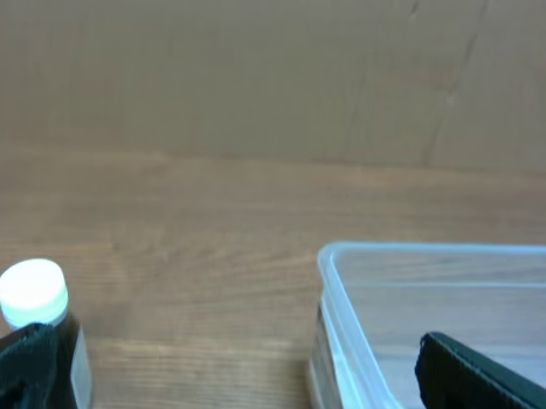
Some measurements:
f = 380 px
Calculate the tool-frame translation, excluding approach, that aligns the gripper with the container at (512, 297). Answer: 21.9 centimetres right, 11.9 centimetres down
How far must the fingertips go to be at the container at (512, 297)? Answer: About 30.0 centimetres
